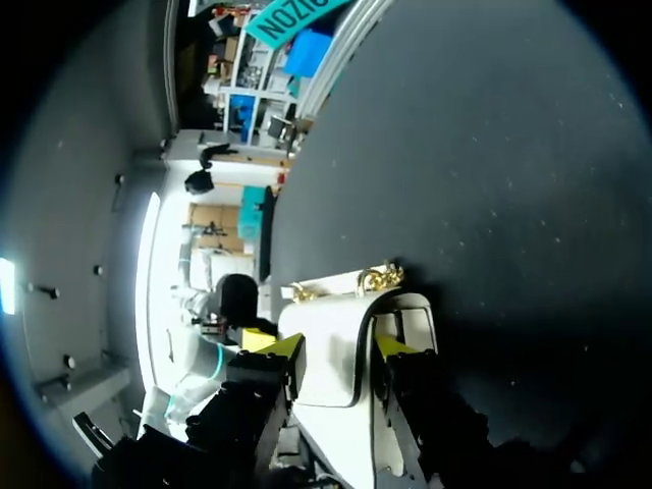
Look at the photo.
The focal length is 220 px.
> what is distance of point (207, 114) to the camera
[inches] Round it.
Looks like 103 in.
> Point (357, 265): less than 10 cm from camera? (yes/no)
No
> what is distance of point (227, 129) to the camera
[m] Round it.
2.86 m, roughly.
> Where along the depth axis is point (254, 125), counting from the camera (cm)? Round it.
Looks like 288 cm.
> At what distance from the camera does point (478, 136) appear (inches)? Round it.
It's 4 in away.
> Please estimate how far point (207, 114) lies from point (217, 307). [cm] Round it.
My estimate is 395 cm.
